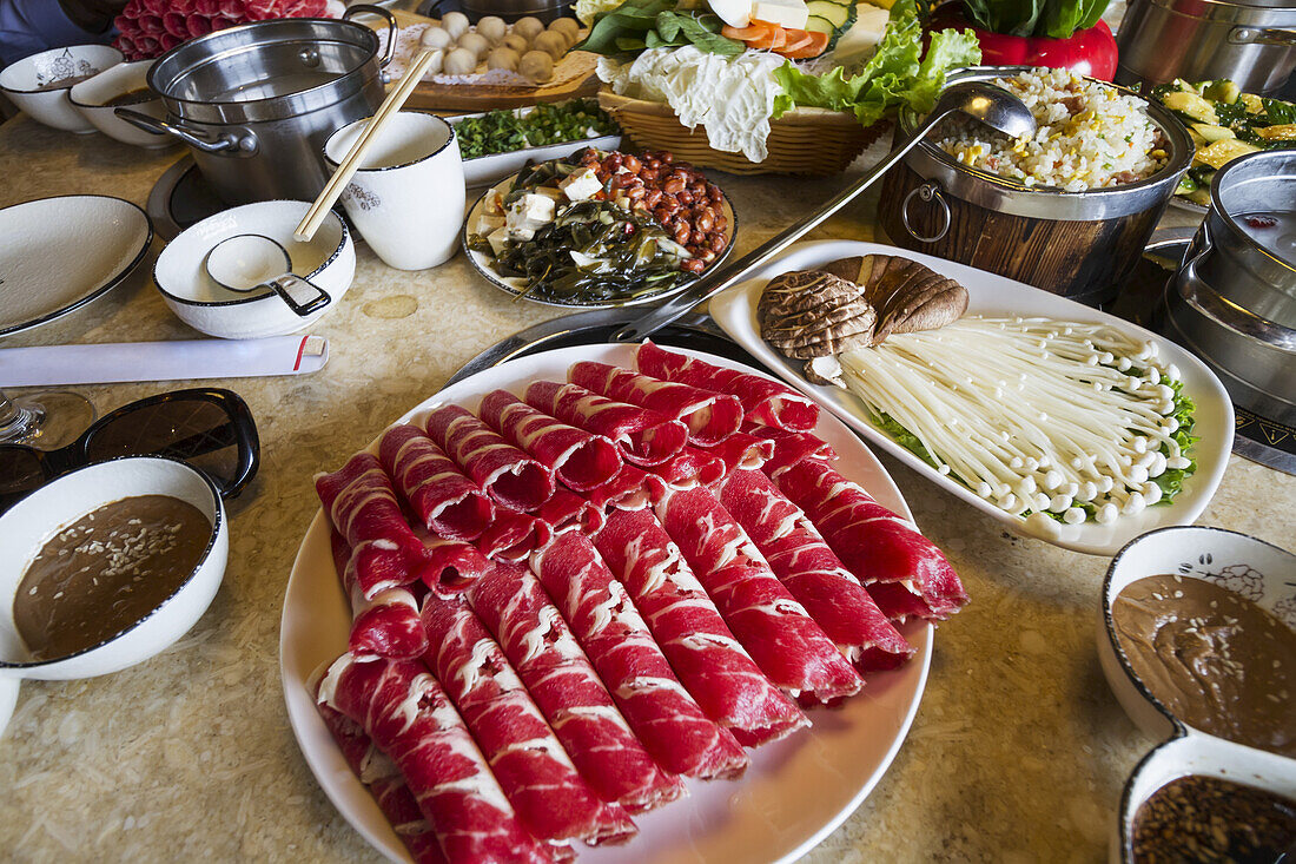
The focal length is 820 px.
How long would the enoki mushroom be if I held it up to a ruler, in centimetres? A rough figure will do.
Estimated 21cm.
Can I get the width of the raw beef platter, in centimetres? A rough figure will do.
Looks like 28cm.
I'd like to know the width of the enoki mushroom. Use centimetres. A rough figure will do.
My estimate is 11cm.
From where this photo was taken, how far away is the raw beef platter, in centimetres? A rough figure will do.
The raw beef platter sits about 37cm away.
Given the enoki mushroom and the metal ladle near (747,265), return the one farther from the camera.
The metal ladle is further away.
